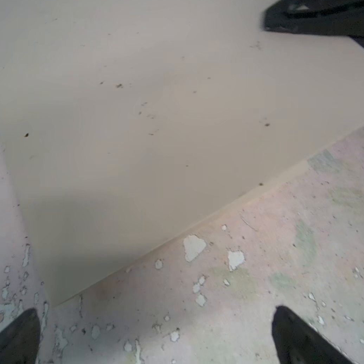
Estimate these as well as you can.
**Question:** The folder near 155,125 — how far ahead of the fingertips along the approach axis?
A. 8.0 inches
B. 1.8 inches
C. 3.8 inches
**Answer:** C

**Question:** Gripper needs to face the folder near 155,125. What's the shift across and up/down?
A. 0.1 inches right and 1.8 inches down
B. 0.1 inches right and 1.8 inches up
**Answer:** B

